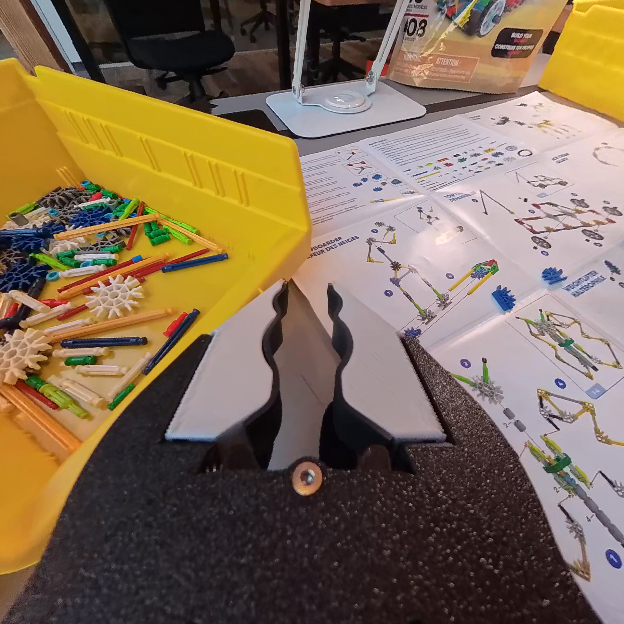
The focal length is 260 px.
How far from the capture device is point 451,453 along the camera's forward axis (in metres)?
0.060

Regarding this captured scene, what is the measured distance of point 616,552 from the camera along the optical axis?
12.9 cm

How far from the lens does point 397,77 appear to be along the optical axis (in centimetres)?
48.4

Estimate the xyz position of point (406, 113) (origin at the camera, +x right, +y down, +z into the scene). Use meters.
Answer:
(0.147, -0.310, 0.408)

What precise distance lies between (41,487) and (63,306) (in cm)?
12.5

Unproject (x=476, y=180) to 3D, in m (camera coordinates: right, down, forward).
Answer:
(0.196, -0.157, 0.312)

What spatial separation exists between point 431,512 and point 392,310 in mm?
170

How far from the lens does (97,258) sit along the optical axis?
22.1cm

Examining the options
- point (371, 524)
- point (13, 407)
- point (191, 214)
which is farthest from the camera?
point (191, 214)

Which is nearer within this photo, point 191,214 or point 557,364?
point 557,364

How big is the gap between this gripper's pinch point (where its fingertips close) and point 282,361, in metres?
0.062

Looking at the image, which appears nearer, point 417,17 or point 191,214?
point 191,214

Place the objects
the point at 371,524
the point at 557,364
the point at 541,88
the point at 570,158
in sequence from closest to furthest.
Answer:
the point at 371,524
the point at 557,364
the point at 570,158
the point at 541,88

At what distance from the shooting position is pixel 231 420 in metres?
0.067

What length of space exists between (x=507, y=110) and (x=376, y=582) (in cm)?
61.2

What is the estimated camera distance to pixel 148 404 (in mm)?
71

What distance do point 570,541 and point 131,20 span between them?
93.48 inches

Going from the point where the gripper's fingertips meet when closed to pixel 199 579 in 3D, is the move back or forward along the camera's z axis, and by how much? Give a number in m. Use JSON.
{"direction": "back", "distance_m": 0.113}

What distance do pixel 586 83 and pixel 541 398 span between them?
570 mm

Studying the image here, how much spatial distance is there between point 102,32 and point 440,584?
455.4cm

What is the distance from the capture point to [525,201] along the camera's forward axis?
29.0 centimetres

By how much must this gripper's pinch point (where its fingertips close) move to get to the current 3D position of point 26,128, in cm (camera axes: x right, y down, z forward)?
(-26.5, -15.6, 9.1)

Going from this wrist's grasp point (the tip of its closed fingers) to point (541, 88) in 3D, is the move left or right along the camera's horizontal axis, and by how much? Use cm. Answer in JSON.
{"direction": "right", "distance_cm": 42.0}

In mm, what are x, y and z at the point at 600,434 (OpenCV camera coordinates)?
(175, 74, 159)

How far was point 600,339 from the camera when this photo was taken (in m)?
0.195

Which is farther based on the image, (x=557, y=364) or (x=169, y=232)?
(x=169, y=232)

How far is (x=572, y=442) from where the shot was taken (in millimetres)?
156
